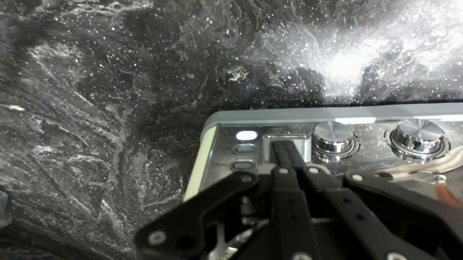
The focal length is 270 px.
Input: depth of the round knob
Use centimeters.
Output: 19.0 centimeters
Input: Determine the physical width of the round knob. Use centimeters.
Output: 2.8 centimeters
